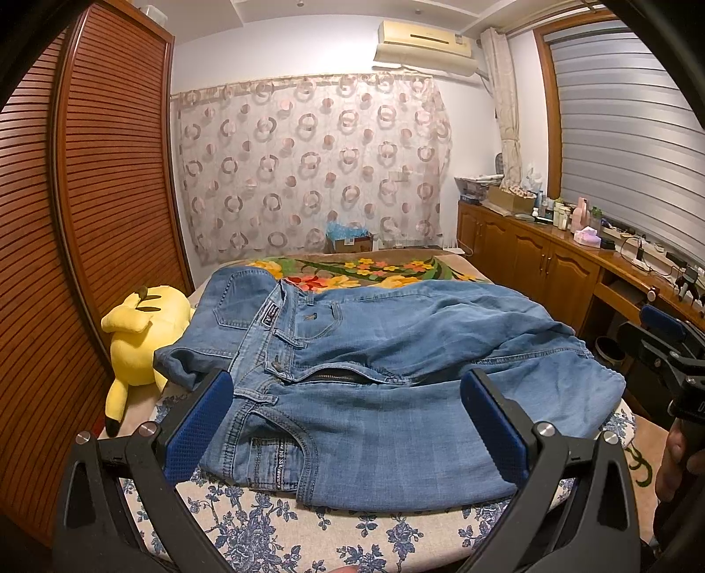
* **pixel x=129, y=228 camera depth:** 0.7 m
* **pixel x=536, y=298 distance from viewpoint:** 1.3 m
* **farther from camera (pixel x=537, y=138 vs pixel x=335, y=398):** pixel x=537, y=138
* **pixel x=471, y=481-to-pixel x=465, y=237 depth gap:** 1.9 m
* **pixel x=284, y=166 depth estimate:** 1.9 m
